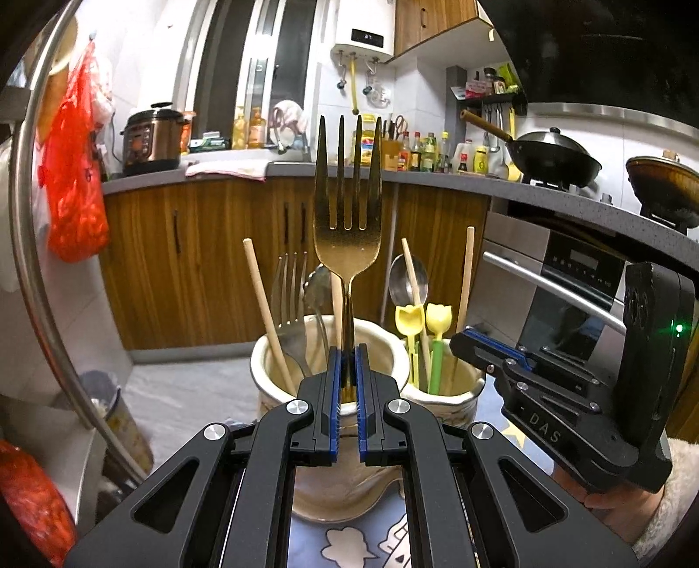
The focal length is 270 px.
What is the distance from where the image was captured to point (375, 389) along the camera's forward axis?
0.297 ft

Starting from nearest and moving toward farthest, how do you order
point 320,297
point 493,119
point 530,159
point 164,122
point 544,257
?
1. point 320,297
2. point 544,257
3. point 530,159
4. point 164,122
5. point 493,119

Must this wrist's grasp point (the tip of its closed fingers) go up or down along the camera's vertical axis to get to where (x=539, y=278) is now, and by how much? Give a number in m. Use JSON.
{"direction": "up", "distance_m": 0.056}

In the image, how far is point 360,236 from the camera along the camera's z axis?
0.124 meters

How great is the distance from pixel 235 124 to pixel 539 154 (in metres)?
1.394

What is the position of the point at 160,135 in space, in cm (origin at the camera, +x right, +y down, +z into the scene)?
(-71.8, -58.2, 70.3)

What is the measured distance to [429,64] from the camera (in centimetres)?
108.8

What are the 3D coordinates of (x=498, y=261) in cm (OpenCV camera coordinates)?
(34.6, -6.3, 55.8)

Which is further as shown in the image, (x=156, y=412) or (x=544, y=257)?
(x=156, y=412)

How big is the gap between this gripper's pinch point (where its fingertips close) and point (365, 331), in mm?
39

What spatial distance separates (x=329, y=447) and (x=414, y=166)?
52.57 inches

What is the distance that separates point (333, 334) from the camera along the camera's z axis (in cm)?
16.6

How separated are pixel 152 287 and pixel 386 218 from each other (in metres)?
0.960

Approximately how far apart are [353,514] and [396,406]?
15.6 centimetres

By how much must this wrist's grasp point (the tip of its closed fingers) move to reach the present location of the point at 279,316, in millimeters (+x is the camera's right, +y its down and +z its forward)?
(-42, -18, 26)

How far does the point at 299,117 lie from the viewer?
108.2cm

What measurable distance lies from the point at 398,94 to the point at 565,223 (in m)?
1.336

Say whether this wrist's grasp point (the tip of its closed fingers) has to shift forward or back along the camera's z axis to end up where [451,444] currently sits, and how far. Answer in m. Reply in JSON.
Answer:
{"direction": "back", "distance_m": 0.063}

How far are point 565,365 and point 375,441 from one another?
0.506 feet

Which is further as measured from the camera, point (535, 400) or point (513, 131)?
point (513, 131)

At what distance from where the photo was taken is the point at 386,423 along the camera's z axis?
7.4cm

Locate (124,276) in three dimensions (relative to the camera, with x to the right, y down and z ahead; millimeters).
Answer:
(-847, -46, 747)

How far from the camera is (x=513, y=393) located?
0.109 m

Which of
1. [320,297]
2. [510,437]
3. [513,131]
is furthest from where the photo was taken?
[513,131]

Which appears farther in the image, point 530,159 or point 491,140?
point 491,140

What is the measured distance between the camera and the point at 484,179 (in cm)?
57.3

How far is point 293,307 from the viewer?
15.4 centimetres
